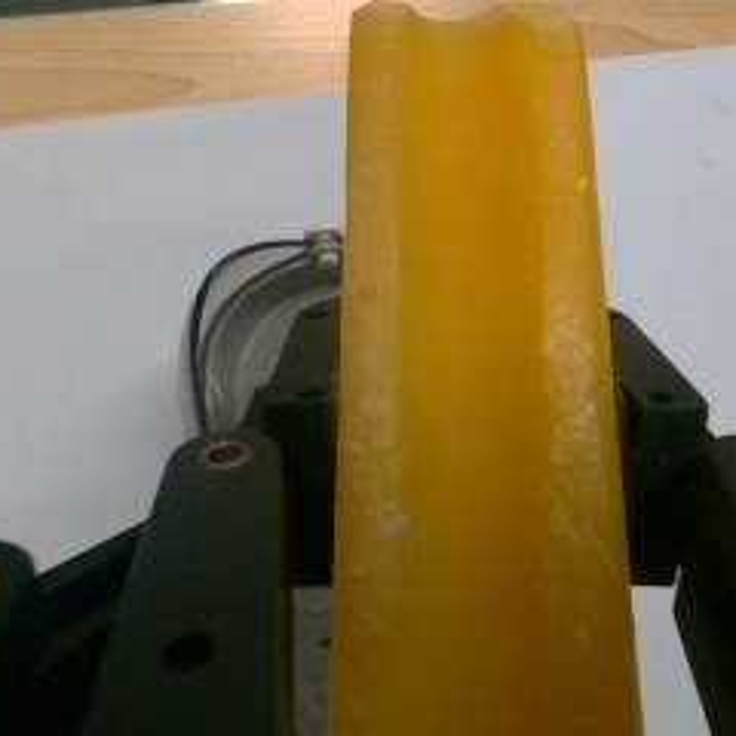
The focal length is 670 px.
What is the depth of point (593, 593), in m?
0.070
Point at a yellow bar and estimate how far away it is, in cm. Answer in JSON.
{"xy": [483, 636], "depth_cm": 6.9}
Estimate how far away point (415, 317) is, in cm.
7.9
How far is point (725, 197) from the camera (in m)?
0.256
